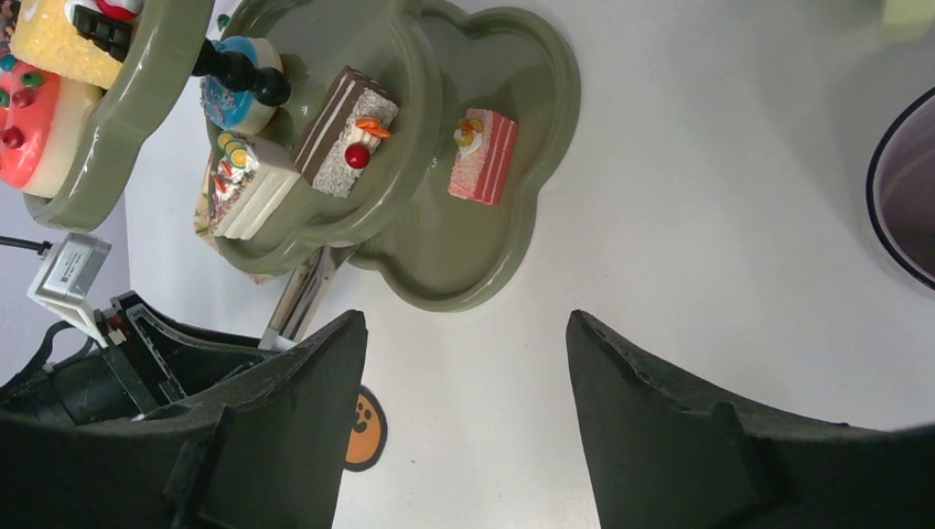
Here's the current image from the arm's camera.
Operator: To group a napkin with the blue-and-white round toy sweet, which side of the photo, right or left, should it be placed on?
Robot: left
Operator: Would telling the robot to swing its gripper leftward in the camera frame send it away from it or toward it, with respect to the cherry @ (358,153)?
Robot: toward it
